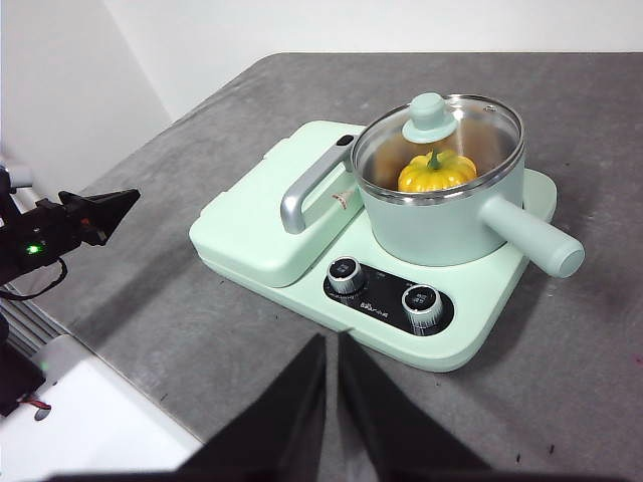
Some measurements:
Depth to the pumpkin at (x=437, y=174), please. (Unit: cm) 45 cm
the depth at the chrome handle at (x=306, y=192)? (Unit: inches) 18 in
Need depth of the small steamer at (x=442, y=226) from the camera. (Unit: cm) 39 cm
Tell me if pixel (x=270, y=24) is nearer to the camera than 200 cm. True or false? true
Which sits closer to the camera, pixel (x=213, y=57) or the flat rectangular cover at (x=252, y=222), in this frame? the flat rectangular cover at (x=252, y=222)
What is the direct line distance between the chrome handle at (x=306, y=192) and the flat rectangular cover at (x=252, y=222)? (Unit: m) 0.09 m
